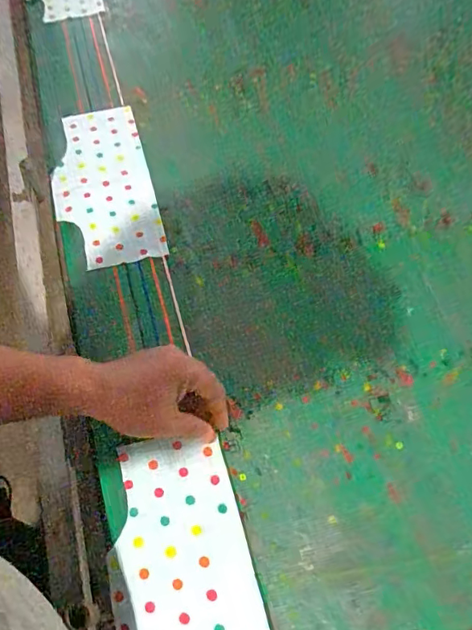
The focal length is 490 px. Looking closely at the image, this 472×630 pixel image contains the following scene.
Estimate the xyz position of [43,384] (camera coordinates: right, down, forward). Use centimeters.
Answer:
(-18.6, 6.8, 43.2)

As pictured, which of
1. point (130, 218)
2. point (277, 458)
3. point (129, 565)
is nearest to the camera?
point (129, 565)

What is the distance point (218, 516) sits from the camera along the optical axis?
456 millimetres

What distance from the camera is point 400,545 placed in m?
0.483

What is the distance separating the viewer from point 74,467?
0.443 meters

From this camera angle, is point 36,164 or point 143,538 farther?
point 36,164

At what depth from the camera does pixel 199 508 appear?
459 mm

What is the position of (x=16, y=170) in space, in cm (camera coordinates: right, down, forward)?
(-30.8, -19.6, 64.5)

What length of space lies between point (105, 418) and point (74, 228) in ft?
0.976

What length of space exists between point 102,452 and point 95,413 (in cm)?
4.1

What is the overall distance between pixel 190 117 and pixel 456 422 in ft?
2.092

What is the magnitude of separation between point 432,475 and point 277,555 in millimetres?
180

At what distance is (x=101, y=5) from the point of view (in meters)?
0.916

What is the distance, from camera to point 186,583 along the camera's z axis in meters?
0.422

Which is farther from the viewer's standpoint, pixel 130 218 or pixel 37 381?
pixel 130 218

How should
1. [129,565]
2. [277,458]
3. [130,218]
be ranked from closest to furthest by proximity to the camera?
[129,565] → [277,458] → [130,218]

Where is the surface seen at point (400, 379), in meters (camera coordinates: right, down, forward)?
(0.165, 0.076, 0.569)

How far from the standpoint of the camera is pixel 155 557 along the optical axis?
16.93 inches

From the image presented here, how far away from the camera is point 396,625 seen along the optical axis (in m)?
0.439

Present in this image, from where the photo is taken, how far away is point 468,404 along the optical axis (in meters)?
0.572

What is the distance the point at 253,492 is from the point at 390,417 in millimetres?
168

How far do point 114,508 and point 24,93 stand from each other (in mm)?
928
